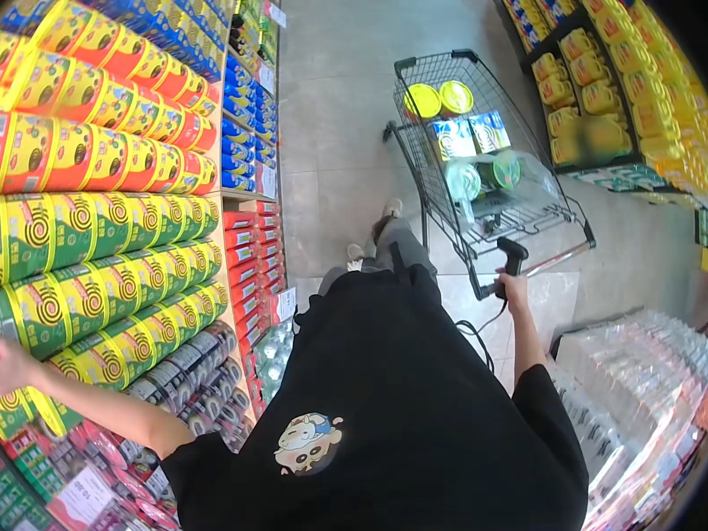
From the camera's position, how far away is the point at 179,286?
24.11 inches

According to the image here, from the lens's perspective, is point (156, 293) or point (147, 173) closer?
point (147, 173)

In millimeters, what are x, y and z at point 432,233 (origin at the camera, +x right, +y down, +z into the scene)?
(441, -180, 1474)

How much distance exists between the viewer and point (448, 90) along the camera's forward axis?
0.881 m

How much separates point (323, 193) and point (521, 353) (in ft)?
4.466

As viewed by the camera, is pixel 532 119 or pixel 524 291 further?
pixel 532 119

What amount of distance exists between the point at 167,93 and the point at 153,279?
52.6 centimetres

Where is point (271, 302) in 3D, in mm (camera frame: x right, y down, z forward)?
(-389, 173, 1242)

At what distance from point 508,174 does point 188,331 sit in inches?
46.31

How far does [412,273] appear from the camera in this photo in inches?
23.43

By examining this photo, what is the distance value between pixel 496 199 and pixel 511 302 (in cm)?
47.3

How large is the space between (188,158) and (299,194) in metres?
0.983

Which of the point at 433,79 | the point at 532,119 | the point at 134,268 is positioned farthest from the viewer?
the point at 532,119

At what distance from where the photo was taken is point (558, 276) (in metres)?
1.553

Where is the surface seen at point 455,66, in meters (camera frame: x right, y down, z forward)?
(0.421, -0.781, 0.812)

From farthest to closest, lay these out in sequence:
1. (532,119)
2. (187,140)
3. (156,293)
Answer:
1. (532,119)
2. (187,140)
3. (156,293)

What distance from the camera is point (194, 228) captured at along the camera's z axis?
2.243 feet

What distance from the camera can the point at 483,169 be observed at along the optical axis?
950 millimetres

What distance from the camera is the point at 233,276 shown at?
0.876 meters

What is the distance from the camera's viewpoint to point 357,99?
1.401m

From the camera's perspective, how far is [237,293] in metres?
0.900

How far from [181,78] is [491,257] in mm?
1011
